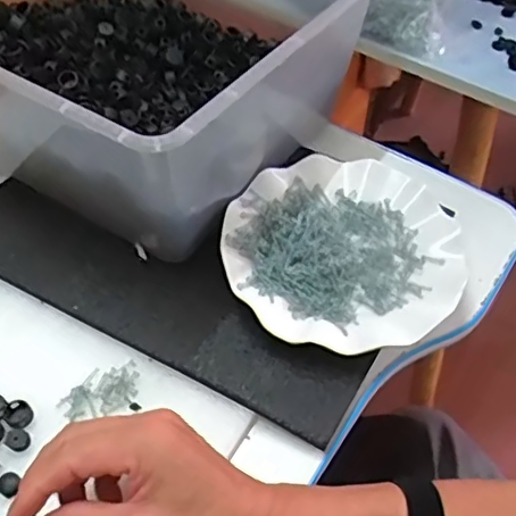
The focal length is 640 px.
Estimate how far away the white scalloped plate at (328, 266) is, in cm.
49.6
